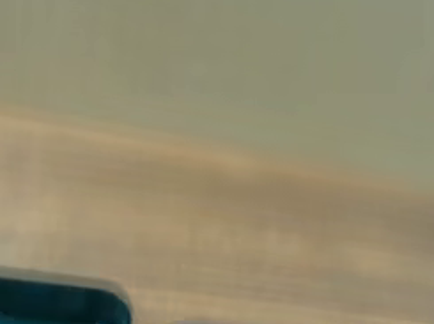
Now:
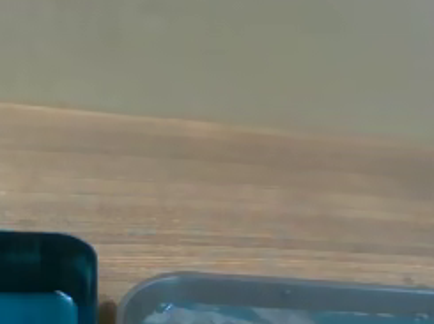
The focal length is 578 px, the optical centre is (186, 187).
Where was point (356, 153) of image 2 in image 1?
[378, 201]
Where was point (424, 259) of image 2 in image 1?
[423, 322]
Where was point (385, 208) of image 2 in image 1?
[396, 264]
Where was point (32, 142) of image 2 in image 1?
[80, 171]
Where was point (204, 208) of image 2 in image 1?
[229, 253]
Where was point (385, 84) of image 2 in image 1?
[413, 137]
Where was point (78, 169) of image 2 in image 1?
[120, 203]
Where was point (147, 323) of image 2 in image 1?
out of view
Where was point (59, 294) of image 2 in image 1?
out of view
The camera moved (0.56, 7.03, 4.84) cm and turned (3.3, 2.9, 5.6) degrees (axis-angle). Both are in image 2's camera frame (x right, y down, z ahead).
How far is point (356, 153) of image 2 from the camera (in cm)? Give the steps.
Same point in image 1: (378, 201)
Lens distortion: small
Corrected for the turn = (378, 201) rotated by (-3.3, -2.9, -5.6) degrees = (348, 217)
Disparity in y = 217 − 153 = 64 px
Pixels from centre = 217 − 187 = 30 px
Depth = (focal length × move down − pixels from centre × move ahead) / disparity = (578 × 7.03 − 30 × 4.84) / 64 = (4063.34 − 145.2) / 64 = 3918.14 / 64 = 61.2 cm
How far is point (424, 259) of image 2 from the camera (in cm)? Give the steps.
Same point in image 1: (423, 322)
Lens distortion: small
Corrected for the turn = (423, 322) rotated by (-3.3, -2.9, -5.6) degrees = (406, 332)
Disparity in y = 332 − 259 = 73 px
Pixels from centre = 332 − 187 = 145 px
Depth = (focal length × move down − pixels from centre × move ahead) / disparity = (578 × 7.03 − 145 × 4.84) / 73 = (4063.34 − 701.8) / 73 = 3361.54 / 73 = 46.0 cm
